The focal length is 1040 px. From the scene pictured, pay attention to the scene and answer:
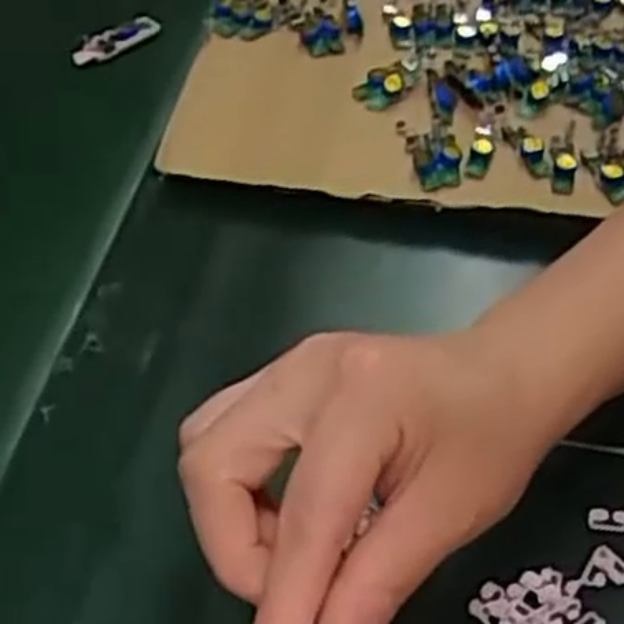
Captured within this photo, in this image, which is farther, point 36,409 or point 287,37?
point 287,37

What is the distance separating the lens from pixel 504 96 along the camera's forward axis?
552 millimetres

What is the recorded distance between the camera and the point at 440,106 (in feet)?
1.794

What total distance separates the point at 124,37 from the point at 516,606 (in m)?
0.409

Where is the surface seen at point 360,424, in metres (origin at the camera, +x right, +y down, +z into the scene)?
(0.013, 0.030, 0.280)

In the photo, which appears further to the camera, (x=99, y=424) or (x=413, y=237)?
(x=413, y=237)

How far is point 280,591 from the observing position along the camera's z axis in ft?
0.881

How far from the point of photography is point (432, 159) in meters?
0.513

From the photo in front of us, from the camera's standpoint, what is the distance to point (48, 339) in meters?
0.461

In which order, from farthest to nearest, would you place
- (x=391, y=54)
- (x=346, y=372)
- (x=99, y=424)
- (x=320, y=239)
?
1. (x=391, y=54)
2. (x=320, y=239)
3. (x=99, y=424)
4. (x=346, y=372)

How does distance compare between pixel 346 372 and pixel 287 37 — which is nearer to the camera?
pixel 346 372

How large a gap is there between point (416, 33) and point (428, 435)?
364mm

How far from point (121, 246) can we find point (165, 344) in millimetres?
61

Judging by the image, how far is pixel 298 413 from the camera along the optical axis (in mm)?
292

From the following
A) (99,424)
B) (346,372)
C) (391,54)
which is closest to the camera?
(346,372)

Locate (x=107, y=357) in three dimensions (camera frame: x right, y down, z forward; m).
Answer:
(-0.088, 0.019, 0.454)

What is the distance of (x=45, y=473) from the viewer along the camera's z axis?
0.408 metres

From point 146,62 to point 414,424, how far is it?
40.5 cm

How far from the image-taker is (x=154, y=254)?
48.9cm

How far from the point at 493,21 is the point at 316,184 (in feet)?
0.582

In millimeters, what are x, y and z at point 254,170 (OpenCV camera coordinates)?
(-28, -70, 516)

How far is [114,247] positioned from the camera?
1.613 ft

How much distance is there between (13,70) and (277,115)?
0.530 ft
